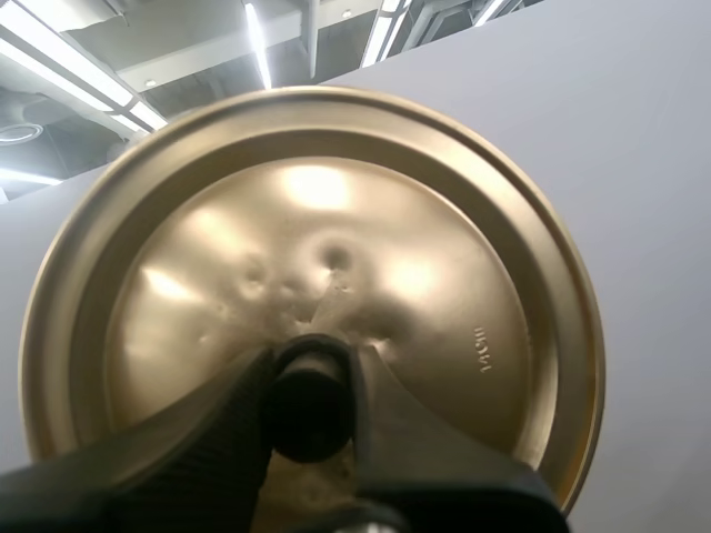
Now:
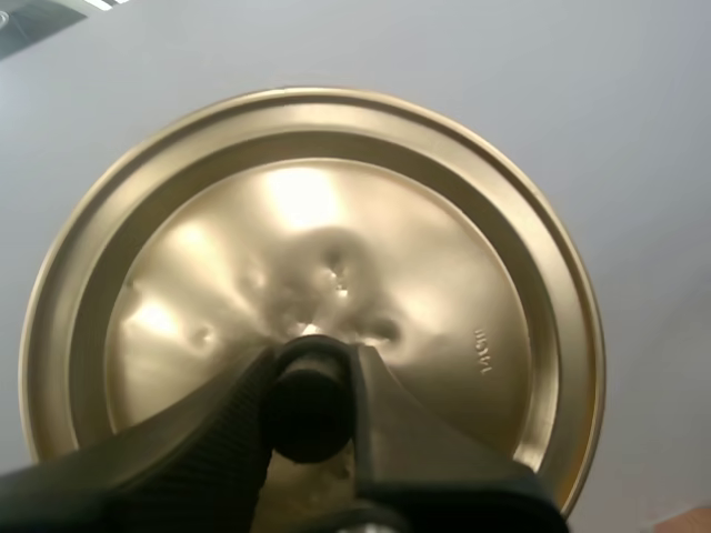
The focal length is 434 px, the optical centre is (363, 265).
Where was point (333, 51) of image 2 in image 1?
hidden
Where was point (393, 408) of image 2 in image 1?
on the gripper
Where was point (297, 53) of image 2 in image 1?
hidden
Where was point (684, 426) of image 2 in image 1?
out of view
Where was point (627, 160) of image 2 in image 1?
[616, 301]
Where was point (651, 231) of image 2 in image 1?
[645, 373]
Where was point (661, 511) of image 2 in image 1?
out of view
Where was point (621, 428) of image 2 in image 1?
out of view
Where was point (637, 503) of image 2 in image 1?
out of view
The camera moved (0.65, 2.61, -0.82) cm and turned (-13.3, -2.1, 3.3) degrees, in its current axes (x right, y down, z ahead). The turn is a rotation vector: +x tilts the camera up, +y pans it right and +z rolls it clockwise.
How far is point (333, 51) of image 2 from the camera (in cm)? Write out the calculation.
Match in image 1: hidden, so can't triangulate
Depth: about 40.8 cm
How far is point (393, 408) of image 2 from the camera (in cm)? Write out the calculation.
Match in image 1: it moves with the camera, so can't triangulate
Depth: about 8.3 cm
